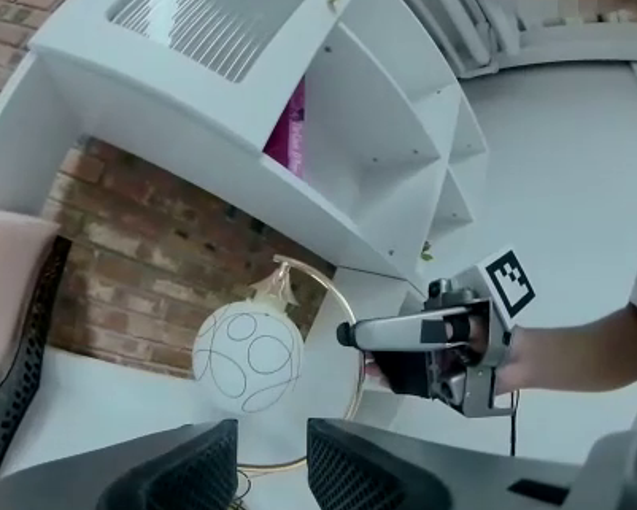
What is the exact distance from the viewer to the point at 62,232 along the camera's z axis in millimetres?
335

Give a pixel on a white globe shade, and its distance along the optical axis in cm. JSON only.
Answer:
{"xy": [248, 358], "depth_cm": 20.2}

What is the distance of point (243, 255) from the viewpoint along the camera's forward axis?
2.013ft

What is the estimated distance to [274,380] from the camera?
207 mm

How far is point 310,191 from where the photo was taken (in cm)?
34.5

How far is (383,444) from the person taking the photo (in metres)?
0.062

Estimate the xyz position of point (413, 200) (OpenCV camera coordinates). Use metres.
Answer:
(0.240, -0.139, 0.609)

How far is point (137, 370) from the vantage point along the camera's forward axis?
386mm

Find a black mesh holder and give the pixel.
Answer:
[0,358]

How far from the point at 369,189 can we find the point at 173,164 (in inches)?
20.99

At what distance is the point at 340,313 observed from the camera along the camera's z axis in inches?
24.48

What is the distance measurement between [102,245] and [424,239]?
0.724 meters

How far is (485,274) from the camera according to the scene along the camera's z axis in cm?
20.3

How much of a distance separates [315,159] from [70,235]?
0.613 metres

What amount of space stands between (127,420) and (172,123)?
0.525 metres

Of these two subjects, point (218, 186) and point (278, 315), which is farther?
point (218, 186)

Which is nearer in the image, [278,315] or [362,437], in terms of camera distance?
[362,437]

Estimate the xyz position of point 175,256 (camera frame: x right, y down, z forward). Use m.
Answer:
(-0.331, -0.006, 0.500)

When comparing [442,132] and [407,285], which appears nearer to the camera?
[407,285]
